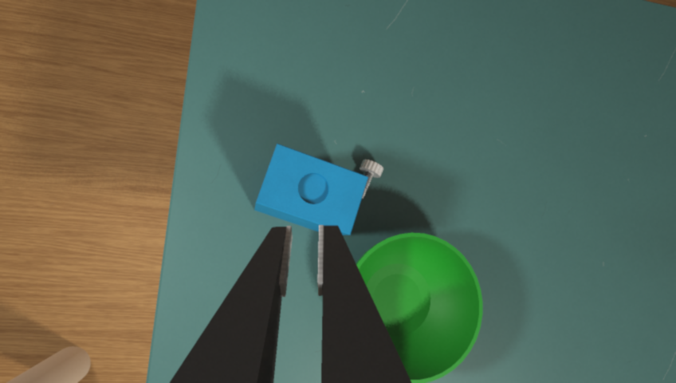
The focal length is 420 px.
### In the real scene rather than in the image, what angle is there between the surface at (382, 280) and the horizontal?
2°

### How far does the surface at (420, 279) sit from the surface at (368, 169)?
106 mm

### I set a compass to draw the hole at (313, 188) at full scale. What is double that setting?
21 mm

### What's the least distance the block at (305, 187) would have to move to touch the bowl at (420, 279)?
23 mm

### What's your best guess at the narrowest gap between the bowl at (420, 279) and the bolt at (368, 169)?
42 mm

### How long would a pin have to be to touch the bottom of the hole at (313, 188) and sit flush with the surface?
3 mm

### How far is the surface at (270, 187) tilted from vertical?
90°

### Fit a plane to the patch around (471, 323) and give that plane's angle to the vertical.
10°

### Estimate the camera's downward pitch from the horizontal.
77°

